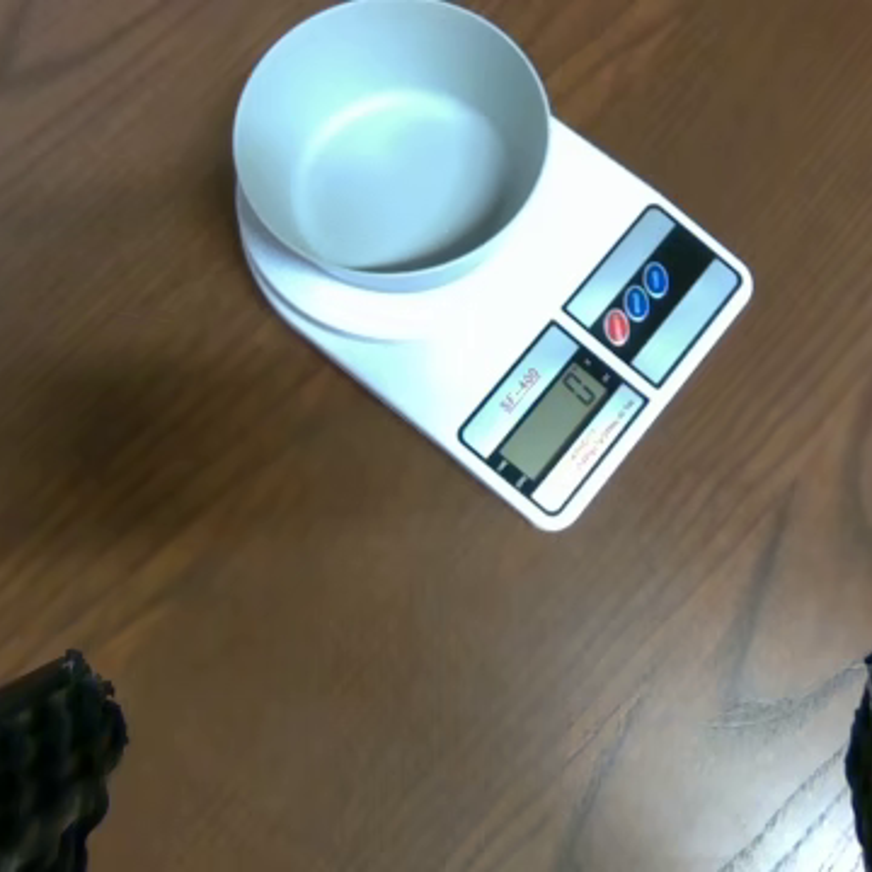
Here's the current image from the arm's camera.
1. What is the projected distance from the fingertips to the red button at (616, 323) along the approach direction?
26.5 cm
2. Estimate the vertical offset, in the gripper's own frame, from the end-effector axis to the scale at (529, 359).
down: 4.9 cm
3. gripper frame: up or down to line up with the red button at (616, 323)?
down
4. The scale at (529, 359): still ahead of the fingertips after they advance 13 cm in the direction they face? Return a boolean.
true
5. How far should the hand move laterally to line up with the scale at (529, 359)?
right: 1.7 cm
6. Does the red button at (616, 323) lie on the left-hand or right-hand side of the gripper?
right
